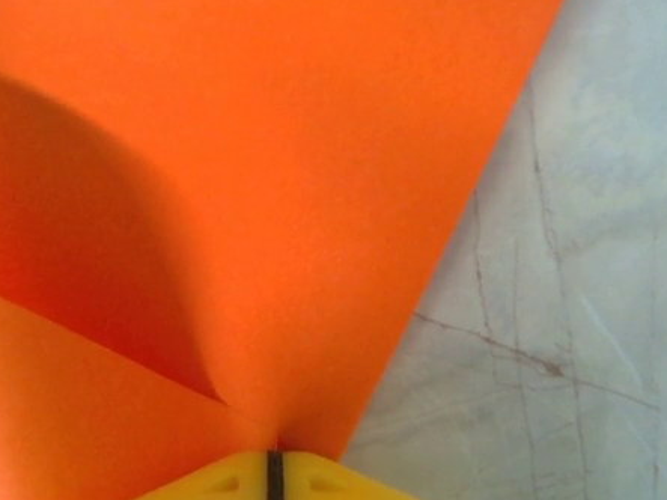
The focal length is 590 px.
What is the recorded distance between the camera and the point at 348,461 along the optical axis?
0.301 ft

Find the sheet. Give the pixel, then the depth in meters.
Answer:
(247, 125), 0.085 meters

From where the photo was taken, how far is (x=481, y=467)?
8.9cm

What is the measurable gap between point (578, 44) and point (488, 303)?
0.037 m

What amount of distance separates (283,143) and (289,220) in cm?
1.1

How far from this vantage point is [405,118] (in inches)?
3.26

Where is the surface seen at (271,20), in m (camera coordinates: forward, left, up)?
(0.083, 0.009, 0.032)

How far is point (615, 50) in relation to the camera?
0.272 feet

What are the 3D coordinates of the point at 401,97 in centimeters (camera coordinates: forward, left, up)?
(8.3, -0.9, 2.1)

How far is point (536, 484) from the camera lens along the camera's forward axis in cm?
8.8

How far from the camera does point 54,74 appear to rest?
0.087 meters

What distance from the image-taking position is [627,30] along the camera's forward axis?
8.2 centimetres

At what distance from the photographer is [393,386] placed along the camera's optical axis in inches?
3.54

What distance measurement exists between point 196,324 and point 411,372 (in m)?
0.033

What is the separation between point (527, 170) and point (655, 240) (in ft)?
0.062
